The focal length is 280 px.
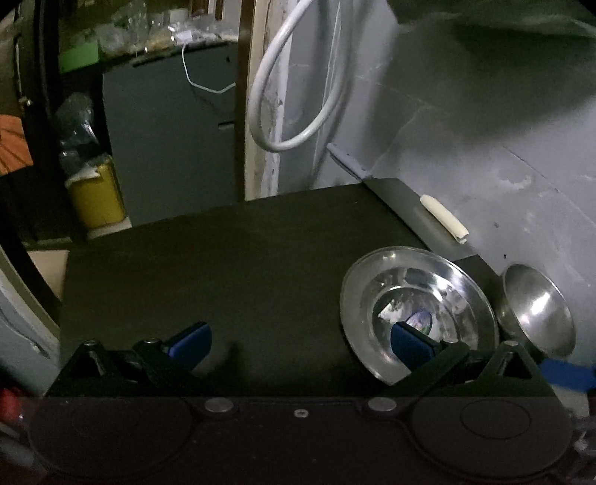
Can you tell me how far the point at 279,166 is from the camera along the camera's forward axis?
619mm

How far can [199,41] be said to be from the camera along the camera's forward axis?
2.182 feet

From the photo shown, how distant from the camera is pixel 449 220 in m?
0.34

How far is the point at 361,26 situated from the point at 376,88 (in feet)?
0.44

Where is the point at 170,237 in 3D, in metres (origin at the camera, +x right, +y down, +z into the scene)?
(-0.140, -0.020, 0.274)

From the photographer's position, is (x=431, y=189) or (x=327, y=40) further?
(x=327, y=40)

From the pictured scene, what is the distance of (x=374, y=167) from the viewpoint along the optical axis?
18.62 inches

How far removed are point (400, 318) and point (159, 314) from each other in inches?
8.36

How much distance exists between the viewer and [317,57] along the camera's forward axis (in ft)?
1.47

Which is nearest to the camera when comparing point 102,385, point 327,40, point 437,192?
point 102,385

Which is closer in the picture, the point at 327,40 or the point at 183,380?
the point at 183,380

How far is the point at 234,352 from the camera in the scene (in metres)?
0.20

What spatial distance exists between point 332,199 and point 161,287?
0.780 feet

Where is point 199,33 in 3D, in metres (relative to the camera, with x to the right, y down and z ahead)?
(-0.359, -0.782, 0.697)

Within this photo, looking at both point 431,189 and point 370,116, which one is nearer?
point 431,189

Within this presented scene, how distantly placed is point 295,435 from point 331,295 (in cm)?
20.4

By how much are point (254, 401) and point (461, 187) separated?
37.7cm

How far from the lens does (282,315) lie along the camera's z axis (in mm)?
230

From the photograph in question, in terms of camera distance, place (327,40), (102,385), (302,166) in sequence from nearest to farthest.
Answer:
(102,385) < (327,40) < (302,166)

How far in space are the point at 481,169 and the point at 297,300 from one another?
283 millimetres

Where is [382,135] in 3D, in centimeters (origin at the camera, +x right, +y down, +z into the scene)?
(13.8, -20.6, 43.0)

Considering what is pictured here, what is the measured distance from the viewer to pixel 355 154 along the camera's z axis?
0.51 m

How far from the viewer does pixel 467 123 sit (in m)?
0.29
